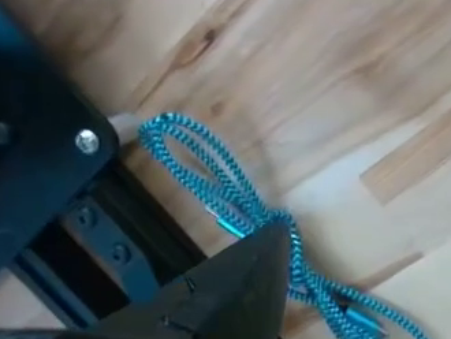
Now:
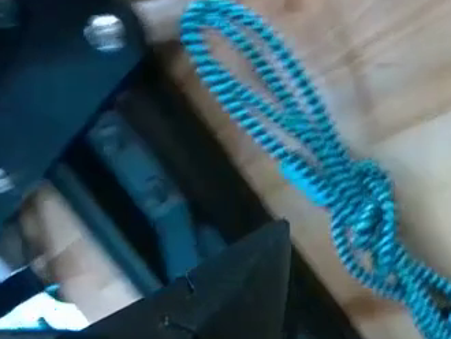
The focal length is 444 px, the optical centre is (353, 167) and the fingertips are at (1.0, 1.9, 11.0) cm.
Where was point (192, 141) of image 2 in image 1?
[146, 213]
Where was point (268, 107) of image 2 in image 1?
[206, 180]
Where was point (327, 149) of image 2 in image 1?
[249, 204]
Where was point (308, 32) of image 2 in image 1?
[228, 128]
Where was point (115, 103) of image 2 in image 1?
[88, 190]
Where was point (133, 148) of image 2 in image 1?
[102, 222]
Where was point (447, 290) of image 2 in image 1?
[343, 292]
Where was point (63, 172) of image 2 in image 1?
[30, 255]
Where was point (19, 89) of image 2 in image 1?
[3, 189]
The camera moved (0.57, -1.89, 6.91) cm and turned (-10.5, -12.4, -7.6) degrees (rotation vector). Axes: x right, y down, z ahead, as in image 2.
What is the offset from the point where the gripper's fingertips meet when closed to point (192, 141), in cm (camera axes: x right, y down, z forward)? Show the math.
Same point in image 1: (146, 213)
Lens distortion: small
Corrected for the turn = (146, 213) rotated by (10.5, 12.4, 7.6) degrees = (255, 111)
Shift in x = 255 − 192 = 63 px
Pixels from centre = 255 − 353 = -98 px
Depth = (focal length × move right − pixels from centre × move ahead) ÷ shift = (444 × 0.57 − (-98) × 6.91) ÷ 63 = (253.08 − (-677.18)) ÷ 63 = 930.26 ÷ 63 = 14.8 cm
Right of the camera = (x − centre x) × depth ÷ focal length = (192 − 353) × 14.8 ÷ 444 = -5.4 cm
Down from the camera = (y − centre y) × depth ÷ focal length = (141 − 167) × 14.8 ÷ 444 = -0.9 cm
From the fingertips = (right, down, depth) − fingertips = (-5.4, -0.9, 14.8) − (1.0, 1.9, 11.0) = (-6.4, -2.8, 3.8) cm
If I closed now, would that point be between the fingertips? no
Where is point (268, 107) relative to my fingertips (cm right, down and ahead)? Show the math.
Same point in image 1: (206, 180)
Lens distortion: small
Corrected for the turn = (206, 180) rotated by (10.5, 12.4, 7.6) degrees = (311, 86)
Shift in x = 311 − 268 = 43 px
Pixels from centre = 311 − 353 = -42 px
Depth = (focal length × move right − pixels from centre × move ahead) ÷ shift = (444 × 0.57 − (-42) × 6.91) ÷ 43 = (253.08 − (-290.22)) ÷ 43 = 543.3 ÷ 43 = 12.6 cm
Right of the camera = (x − centre x) × depth ÷ focal length = (268 − 353) × 12.6 ÷ 444 = -2.4 cm
Down from the camera = (y − centre y) × depth ÷ focal length = (107 − 167) × 12.6 ÷ 444 = -1.7 cm
From the fingertips = (right, down, depth) − fingertips = (-2.4, -1.7, 12.6) − (1.0, 1.9, 11.0) = (-3.4, -3.6, 1.6) cm
If I closed now, would that point be between the fingertips? no
